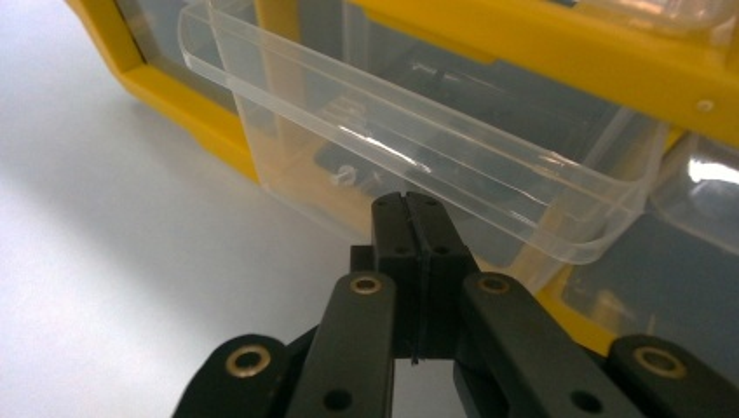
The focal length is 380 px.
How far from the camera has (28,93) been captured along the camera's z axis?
0.794 feet

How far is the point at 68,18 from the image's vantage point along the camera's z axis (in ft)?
0.98

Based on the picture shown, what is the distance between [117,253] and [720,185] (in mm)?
214

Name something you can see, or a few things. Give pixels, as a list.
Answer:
- clear drawer [419,166]

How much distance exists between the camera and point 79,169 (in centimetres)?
20.5

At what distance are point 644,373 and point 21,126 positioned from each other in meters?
0.31

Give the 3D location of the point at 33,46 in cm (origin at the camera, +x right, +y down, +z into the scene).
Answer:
(-24.3, -11.8, 27.3)

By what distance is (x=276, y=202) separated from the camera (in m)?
0.20

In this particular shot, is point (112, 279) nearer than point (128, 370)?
No

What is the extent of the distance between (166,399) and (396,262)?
118mm

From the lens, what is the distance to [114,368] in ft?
0.48

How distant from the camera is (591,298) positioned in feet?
0.43

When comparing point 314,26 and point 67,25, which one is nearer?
point 314,26

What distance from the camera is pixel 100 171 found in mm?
205

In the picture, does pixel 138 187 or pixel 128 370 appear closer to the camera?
pixel 128 370

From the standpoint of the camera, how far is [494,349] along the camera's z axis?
6.0cm

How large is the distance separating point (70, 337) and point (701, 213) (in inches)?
8.28

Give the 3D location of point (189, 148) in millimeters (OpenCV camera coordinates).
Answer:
(-103, -34, 217)
